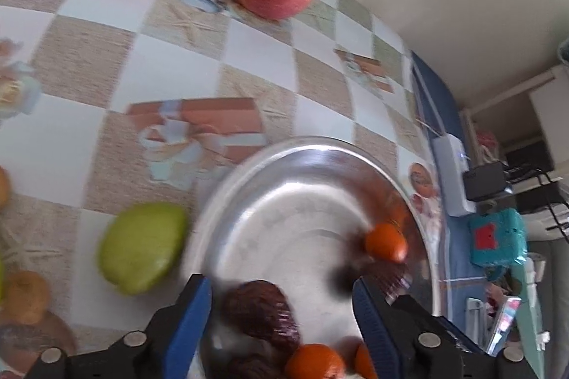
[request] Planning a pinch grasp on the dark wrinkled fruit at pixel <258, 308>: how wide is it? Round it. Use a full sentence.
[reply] Edge to edge, the dark wrinkled fruit at pixel <258, 308> spans 4 centimetres.
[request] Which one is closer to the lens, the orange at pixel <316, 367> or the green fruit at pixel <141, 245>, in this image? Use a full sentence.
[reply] Of the orange at pixel <316, 367> and the green fruit at pixel <141, 245>, the shallower in depth is the green fruit.
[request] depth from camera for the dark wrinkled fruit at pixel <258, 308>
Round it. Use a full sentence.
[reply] The range from the camera to the dark wrinkled fruit at pixel <258, 308> is 15 centimetres.
